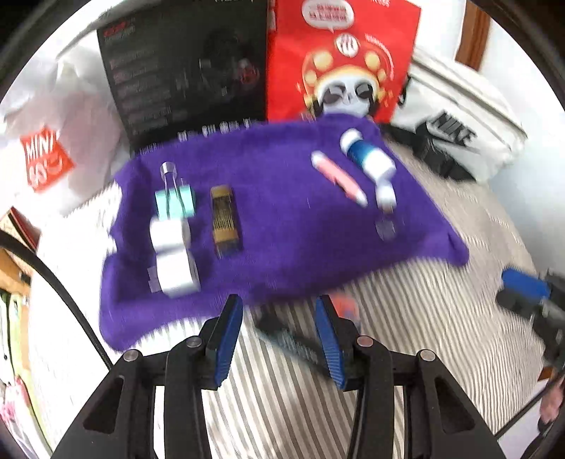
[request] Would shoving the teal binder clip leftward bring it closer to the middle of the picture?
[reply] no
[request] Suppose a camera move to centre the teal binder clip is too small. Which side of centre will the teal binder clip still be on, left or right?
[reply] left
